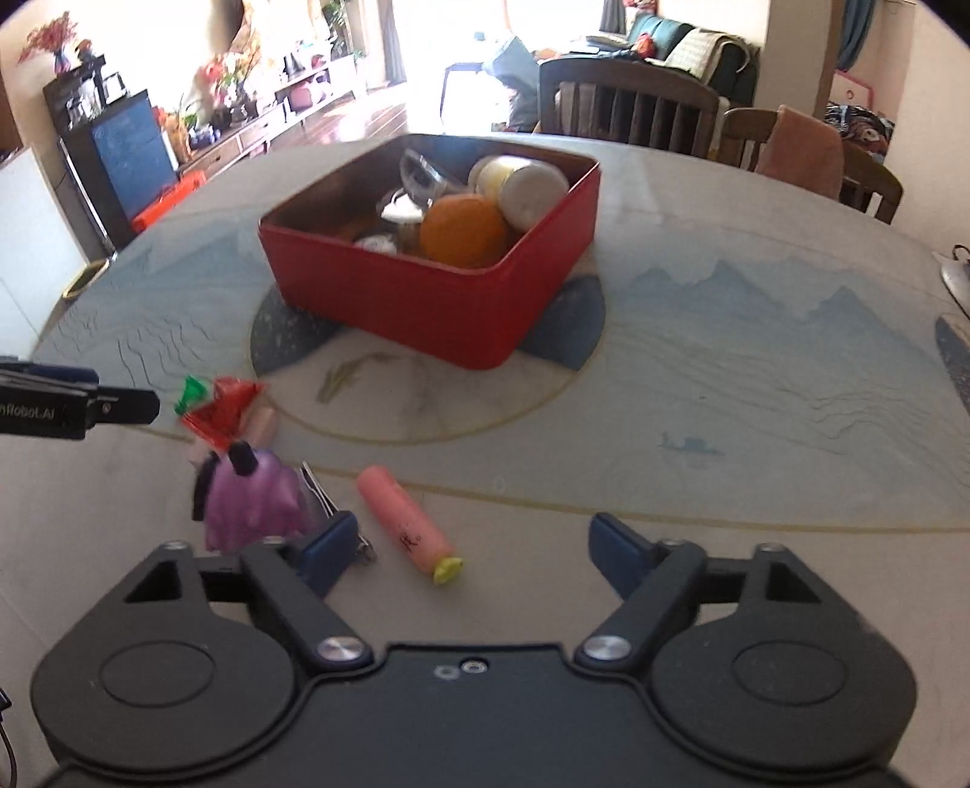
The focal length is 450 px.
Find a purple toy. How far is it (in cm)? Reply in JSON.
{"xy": [249, 500], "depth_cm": 15.1}
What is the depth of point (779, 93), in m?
1.190
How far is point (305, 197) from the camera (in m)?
0.281
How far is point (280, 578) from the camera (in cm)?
7.3
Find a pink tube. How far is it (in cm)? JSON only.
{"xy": [407, 525], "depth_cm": 17.8}
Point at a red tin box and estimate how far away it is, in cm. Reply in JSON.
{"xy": [437, 316], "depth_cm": 22.6}
